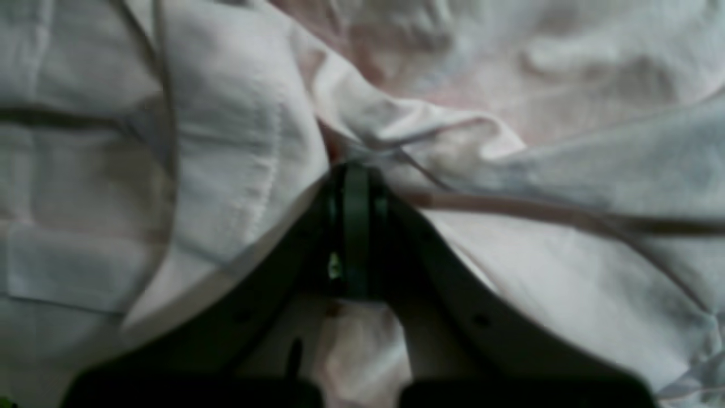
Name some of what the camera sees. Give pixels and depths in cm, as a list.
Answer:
- T-shirt (537, 272): 12.6 cm

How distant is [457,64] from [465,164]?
0.122 feet

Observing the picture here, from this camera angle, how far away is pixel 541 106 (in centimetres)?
12.0

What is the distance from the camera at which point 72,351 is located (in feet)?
0.39

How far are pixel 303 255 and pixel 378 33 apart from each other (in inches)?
3.32

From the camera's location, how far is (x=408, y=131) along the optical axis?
11.1 centimetres

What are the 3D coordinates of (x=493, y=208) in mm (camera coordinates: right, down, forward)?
(52, 2, 123)

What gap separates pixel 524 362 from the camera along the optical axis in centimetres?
4.8

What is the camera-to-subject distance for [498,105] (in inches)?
4.71

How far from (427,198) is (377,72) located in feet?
0.17

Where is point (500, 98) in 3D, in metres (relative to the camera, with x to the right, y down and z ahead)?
(0.053, -0.041, 0.119)

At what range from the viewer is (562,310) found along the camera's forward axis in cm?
12.7

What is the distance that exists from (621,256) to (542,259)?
34 mm

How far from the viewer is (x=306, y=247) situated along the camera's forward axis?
0.257 feet

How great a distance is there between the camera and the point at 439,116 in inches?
4.49
